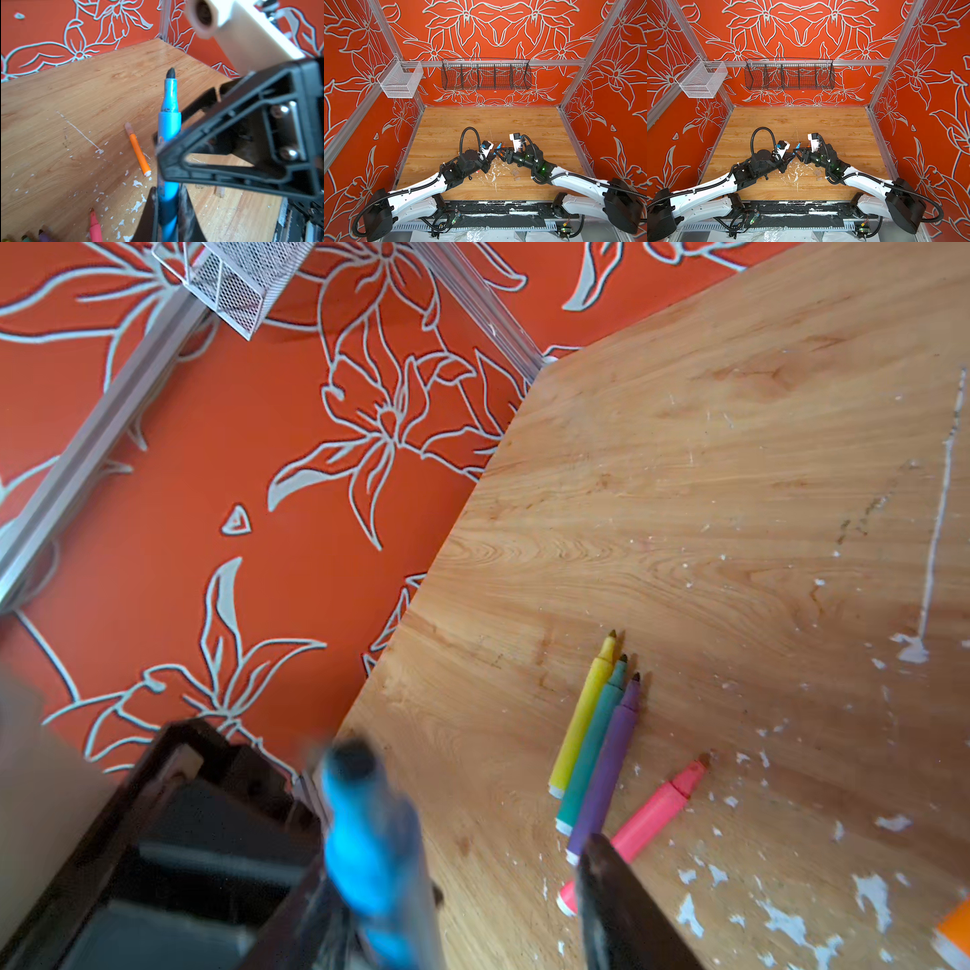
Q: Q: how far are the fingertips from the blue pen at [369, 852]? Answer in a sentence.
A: Measured at the fingertips, my distance to the blue pen at [369, 852] is 41 millimetres.
